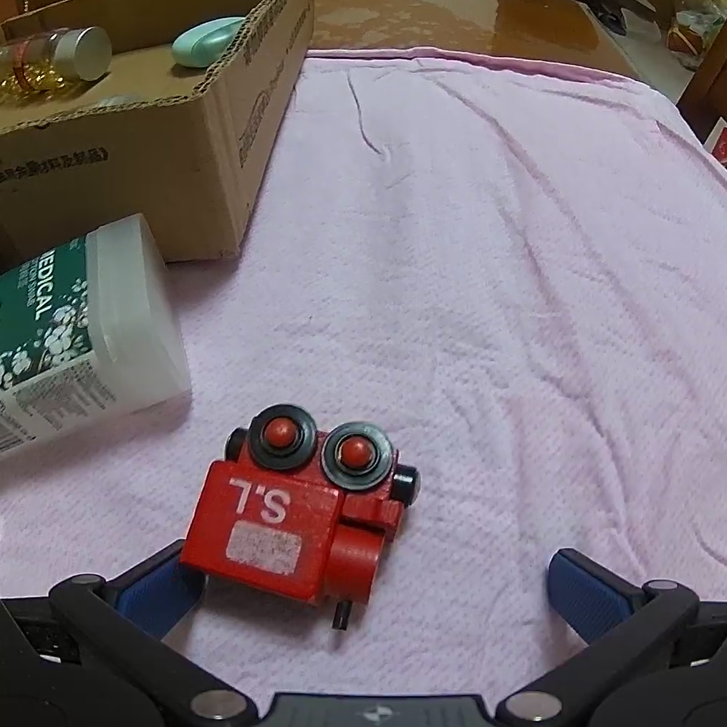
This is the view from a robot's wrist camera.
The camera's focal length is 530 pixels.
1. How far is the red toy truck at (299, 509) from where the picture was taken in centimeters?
The red toy truck at (299, 509) appears at a camera distance of 13.0 cm.
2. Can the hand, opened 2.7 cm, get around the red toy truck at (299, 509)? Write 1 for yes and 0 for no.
0
